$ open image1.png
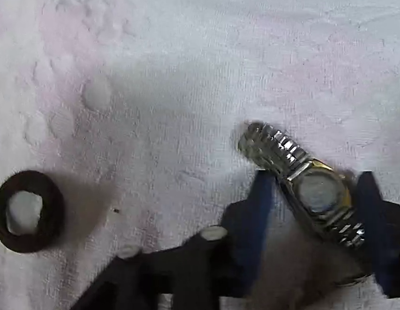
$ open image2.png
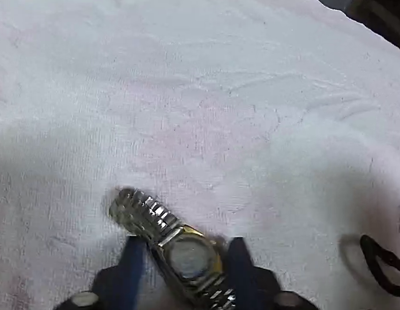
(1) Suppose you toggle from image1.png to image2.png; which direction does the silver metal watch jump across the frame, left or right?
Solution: Left.
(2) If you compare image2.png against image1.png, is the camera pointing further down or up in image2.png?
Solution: Up.
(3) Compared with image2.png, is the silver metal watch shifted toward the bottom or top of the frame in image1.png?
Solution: Top.
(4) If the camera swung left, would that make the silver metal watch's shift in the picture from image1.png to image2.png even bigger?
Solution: No.
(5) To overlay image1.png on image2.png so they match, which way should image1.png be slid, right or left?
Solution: Left.
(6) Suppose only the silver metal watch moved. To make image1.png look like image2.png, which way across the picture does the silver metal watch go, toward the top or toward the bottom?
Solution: Toward the bottom.
